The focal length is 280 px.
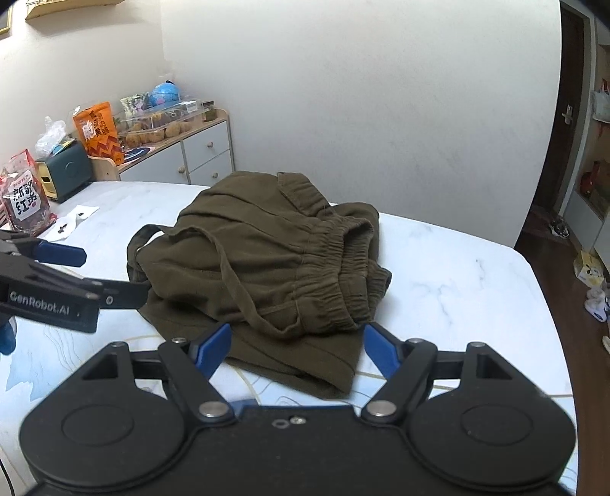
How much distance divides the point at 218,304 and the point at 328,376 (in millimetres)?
106

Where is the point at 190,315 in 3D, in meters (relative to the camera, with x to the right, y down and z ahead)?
(-0.101, 0.049, 0.249)

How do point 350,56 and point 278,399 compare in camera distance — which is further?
point 350,56

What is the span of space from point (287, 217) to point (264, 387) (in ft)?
0.564

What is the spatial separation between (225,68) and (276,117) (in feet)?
1.012

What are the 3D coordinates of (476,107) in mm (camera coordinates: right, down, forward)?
(601, -526, 715)

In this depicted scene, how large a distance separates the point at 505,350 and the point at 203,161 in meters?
1.117

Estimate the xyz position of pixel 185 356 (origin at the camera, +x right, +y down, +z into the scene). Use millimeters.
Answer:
(-35, 29, 79)

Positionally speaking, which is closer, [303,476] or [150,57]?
[303,476]

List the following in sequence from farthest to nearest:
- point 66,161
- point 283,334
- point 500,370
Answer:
point 66,161 > point 283,334 > point 500,370

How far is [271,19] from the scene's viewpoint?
29.38 inches

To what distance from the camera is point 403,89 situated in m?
0.784

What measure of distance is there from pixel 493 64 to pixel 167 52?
130.5 centimetres

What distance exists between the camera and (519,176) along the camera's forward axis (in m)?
0.783

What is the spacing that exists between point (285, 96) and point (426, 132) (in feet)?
1.753

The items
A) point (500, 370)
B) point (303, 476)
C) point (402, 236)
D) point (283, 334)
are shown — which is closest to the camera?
point (303, 476)

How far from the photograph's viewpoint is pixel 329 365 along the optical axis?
21.0 cm

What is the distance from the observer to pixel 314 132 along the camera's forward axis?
1.003 metres

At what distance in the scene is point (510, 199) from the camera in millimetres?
850

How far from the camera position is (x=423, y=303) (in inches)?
11.40

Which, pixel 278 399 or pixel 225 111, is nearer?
pixel 278 399

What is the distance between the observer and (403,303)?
0.958 ft

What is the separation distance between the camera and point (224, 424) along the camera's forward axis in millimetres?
53
